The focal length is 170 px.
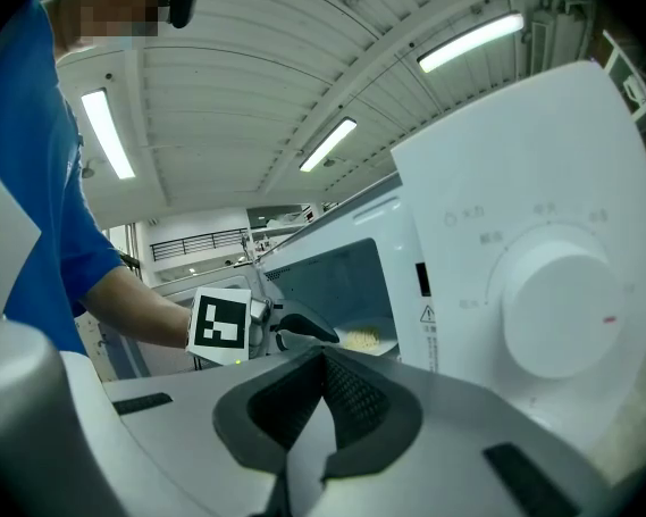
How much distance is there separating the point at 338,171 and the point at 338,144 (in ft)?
2.720

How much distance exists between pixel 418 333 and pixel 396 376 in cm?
5.2

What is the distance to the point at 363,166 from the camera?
3.545m

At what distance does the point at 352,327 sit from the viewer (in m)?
0.326

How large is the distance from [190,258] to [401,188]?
15.431 feet

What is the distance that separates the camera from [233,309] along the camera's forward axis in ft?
0.543

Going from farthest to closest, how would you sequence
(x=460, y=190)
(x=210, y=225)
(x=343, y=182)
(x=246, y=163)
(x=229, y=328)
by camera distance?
1. (x=343, y=182)
2. (x=210, y=225)
3. (x=246, y=163)
4. (x=229, y=328)
5. (x=460, y=190)

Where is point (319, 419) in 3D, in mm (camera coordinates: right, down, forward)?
(-4, 219, 180)

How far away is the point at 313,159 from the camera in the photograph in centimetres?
240.1

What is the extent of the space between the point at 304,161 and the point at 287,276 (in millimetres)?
2589

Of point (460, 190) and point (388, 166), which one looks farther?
point (388, 166)

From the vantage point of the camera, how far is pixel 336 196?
4.338 m

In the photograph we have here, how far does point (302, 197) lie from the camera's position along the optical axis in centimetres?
392.6

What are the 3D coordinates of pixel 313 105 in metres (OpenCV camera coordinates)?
(-0.109, -1.918, 1.733)

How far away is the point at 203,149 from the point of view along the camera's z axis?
1.847 meters

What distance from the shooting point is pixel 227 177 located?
2.700 meters

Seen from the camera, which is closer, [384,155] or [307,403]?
[307,403]

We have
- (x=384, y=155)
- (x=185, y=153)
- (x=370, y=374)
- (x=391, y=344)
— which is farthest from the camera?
(x=384, y=155)

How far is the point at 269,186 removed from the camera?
320.8cm

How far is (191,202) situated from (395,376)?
12.949ft

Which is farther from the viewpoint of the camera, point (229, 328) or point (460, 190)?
point (229, 328)

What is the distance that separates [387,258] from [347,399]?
9.0 cm

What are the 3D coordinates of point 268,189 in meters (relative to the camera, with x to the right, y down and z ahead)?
(-1.103, -1.414, 3.268)
